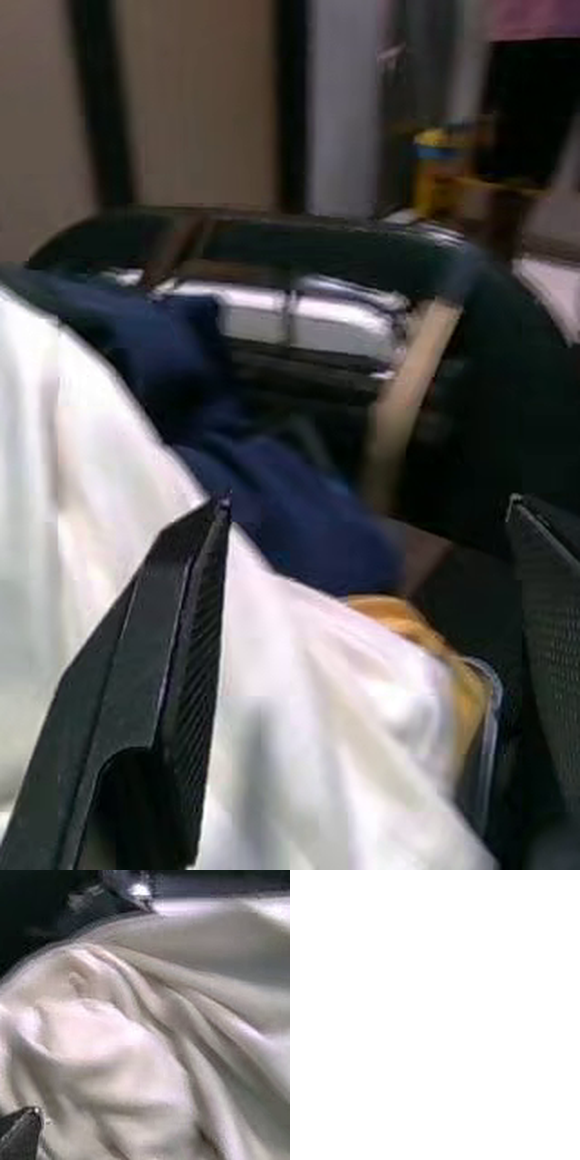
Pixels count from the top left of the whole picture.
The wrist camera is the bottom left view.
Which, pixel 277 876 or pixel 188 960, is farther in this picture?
pixel 277 876

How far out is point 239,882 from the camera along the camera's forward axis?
413 mm

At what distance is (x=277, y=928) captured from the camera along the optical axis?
20.6 cm

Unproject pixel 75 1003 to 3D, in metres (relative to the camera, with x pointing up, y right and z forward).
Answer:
(0.005, -0.030, 0.255)

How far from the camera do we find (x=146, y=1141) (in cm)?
20.3

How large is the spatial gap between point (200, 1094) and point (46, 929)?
0.219 metres

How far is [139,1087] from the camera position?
0.212m

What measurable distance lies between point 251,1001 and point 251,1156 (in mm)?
59

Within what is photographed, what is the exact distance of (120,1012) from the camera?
24.9 cm

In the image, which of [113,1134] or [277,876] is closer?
[113,1134]

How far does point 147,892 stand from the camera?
389 millimetres

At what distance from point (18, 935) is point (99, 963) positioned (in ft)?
0.471

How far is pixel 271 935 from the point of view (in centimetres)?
20.8

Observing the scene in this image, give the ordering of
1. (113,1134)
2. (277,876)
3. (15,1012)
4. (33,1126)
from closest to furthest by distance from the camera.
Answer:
(33,1126) < (113,1134) < (15,1012) < (277,876)

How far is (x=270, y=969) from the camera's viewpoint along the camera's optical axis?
0.212 m

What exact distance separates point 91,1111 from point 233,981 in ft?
0.235

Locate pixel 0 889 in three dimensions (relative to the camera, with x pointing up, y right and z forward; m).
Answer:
(0.079, -0.091, 0.382)

